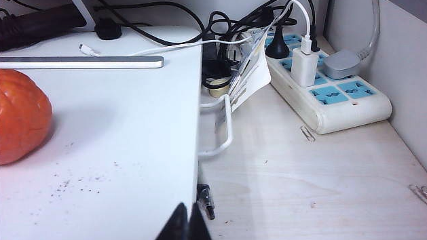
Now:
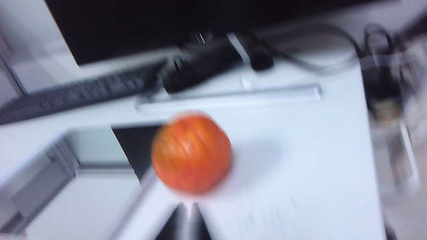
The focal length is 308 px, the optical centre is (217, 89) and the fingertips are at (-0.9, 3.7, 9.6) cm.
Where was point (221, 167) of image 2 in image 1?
[37, 134]
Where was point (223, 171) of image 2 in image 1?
[40, 138]
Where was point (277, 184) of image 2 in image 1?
[101, 149]
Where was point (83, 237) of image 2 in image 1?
out of view
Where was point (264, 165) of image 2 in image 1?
[90, 132]
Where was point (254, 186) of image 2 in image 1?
[75, 152]
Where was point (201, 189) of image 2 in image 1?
[10, 159]
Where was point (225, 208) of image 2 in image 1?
[38, 177]
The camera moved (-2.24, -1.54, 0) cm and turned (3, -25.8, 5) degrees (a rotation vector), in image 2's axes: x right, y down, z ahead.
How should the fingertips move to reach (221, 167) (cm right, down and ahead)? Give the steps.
In image 1: (37, 134)
Lens distortion: small
Without the rotation = (37, 134) rotated by (-3, 25.8, -5) degrees = (196, 152)
Parallax in x = 196 - 221 = -25 px
Pixels from centre = 196 - 217 = -21 px
Depth = (focal length * move right - pixels from centre * move ahead) / parallax = (308 * (-2.24) - (-21) * 0) / (-25) = (-689.92 - 0) / (-25) = -689.92 / (-25) = 27.6 cm
Right of the camera = (x - centre x) * depth / focal length = (221 - 217) * 27.6 / 308 = 0.4 cm
Down from the camera = (y - centre y) * depth / focal length = (167 - 89) * 27.6 / 308 = 7.0 cm
From the fingertips = (right, down, depth) - fingertips = (0.4, 7.0, 27.6) - (-0.9, 3.7, 9.6) = (1.3, 3.3, 18.0) cm
Is that point where the fingertips would close? no
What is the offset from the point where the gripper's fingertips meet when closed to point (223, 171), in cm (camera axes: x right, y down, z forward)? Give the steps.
In image 1: (40, 138)
Lens distortion: small
Without the rotation = (40, 138) rotated by (-3, 25.8, -5) degrees = (199, 155)
Parallax in x = 199 - 223 = -24 px
Pixels from centre = 199 - 217 = -18 px
Depth = (focal length * move right - pixels from centre * move ahead) / parallax = (308 * (-2.24) - (-18) * 0) / (-24) = (-689.92 - 0) / (-24) = -689.92 / (-24) = 28.7 cm
Right of the camera = (x - centre x) * depth / focal length = (223 - 217) * 28.7 / 308 = 0.6 cm
Down from the camera = (y - centre y) * depth / focal length = (171 - 89) * 28.7 / 308 = 7.6 cm
From the fingertips = (right, down, depth) - fingertips = (0.6, 7.6, 28.7) - (-0.9, 3.7, 9.6) = (1.5, 3.9, 19.1) cm
Is that point where the fingertips would close? no
